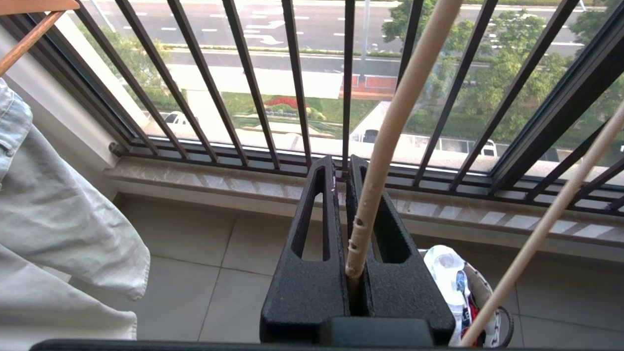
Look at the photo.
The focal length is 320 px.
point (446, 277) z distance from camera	888 mm
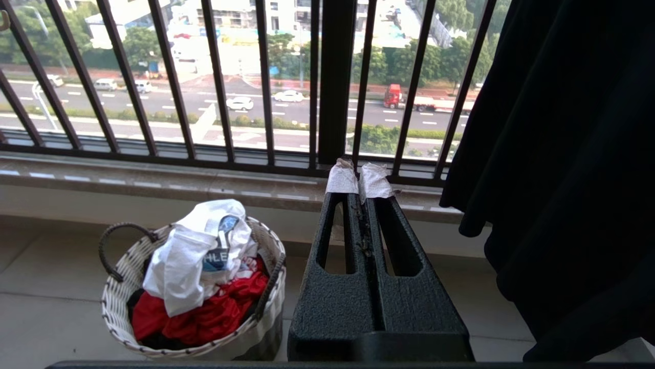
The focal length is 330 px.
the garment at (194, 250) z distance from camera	605 mm
